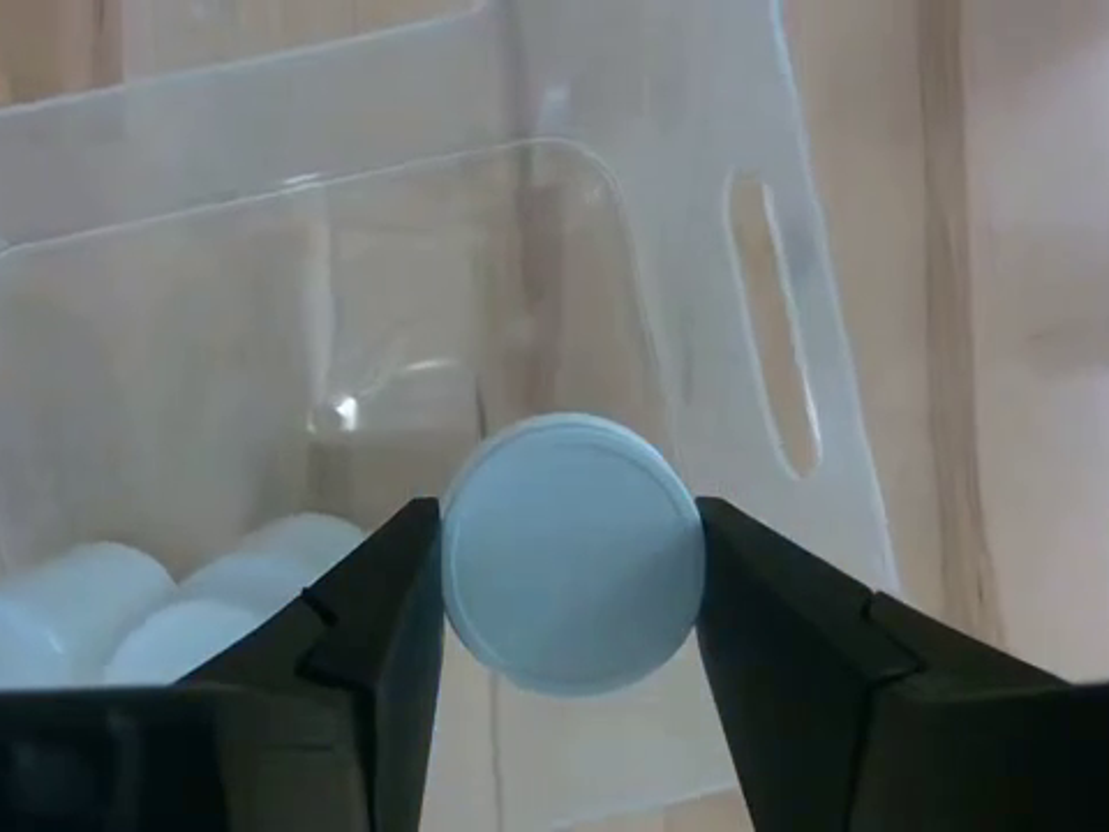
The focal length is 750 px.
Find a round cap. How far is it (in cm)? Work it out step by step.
Pixel: (574, 539)
Endpoints: (572, 414), (572, 694)
Apparent span = 694 - 414 = 280 px
True span ≈ 3.7 cm
Depth = focal length * true span / apparent span = 750 * 3.7 / 280 = 9.9 cm
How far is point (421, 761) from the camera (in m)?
0.087
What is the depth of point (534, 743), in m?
0.198
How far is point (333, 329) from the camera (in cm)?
19.6
